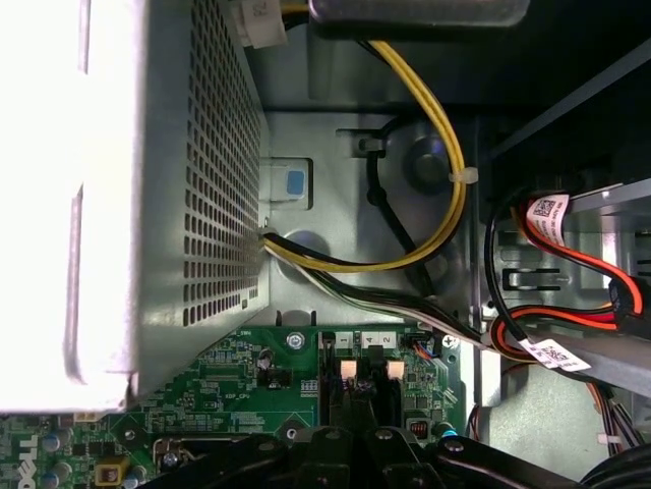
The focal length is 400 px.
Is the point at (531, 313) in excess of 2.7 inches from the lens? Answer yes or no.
yes
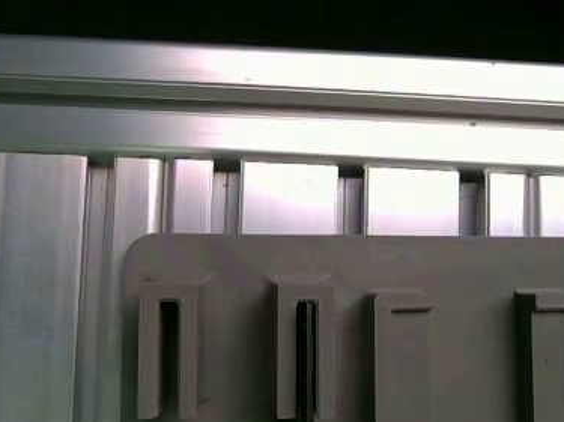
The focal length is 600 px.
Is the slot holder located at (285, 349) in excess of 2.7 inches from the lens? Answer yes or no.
yes
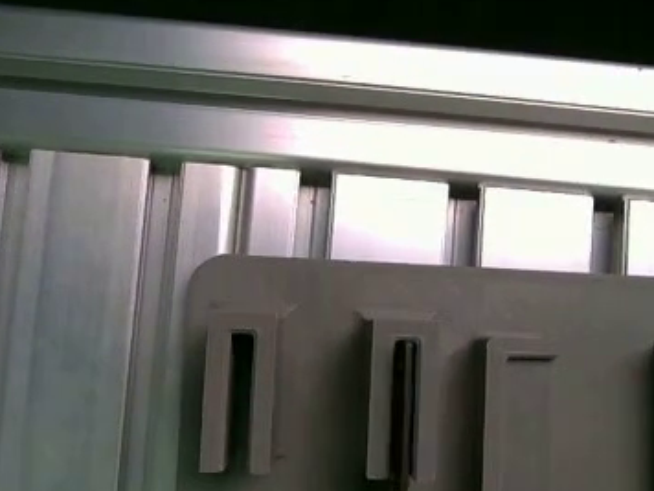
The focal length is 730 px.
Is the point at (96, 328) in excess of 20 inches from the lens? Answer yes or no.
no
